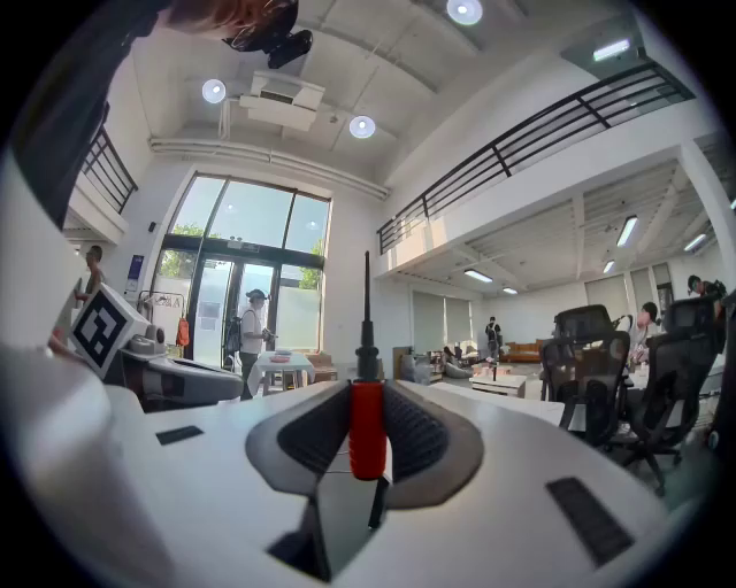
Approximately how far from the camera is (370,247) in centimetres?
428.1

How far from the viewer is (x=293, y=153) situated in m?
3.45

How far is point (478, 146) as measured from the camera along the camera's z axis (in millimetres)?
2123

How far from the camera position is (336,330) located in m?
3.52

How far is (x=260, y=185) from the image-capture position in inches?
134.45

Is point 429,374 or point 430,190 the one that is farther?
point 429,374

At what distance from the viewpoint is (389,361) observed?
402.0 cm

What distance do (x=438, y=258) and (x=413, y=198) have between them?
1485mm

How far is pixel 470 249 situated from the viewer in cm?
302.0

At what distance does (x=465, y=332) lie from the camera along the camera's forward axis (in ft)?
19.50

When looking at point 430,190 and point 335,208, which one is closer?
point 430,190

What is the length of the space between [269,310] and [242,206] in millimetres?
2497

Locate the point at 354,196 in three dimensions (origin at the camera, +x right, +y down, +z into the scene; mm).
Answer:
(-419, -2647, 4353)

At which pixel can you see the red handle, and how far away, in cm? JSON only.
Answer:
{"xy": [366, 427], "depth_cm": 9.2}

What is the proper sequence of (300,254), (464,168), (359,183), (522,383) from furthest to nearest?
(359,183), (300,254), (464,168), (522,383)

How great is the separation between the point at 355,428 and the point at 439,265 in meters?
4.34

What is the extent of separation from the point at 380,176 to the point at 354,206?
4.091 ft

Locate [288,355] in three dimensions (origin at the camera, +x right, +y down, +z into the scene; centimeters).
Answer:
(-113.8, 85.6, 220.1)
